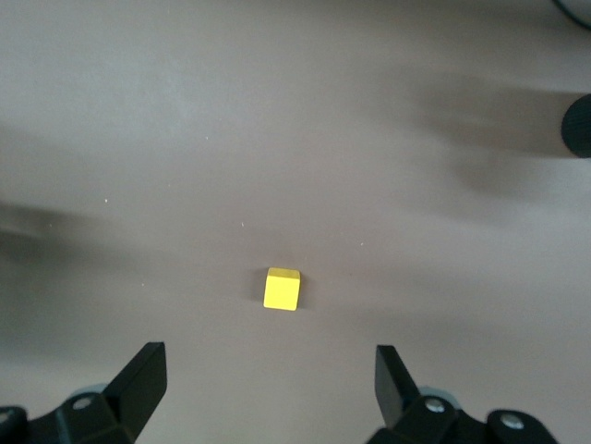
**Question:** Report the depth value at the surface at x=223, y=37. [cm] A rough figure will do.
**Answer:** 53

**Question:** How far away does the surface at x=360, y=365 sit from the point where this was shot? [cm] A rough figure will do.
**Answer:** 60

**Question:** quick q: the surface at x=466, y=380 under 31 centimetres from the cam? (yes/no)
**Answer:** No.

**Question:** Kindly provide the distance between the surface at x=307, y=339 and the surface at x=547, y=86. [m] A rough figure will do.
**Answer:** 0.53

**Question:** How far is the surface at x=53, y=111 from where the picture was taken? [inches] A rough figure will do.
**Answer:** 22

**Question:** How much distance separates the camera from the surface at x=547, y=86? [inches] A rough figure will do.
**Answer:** 21

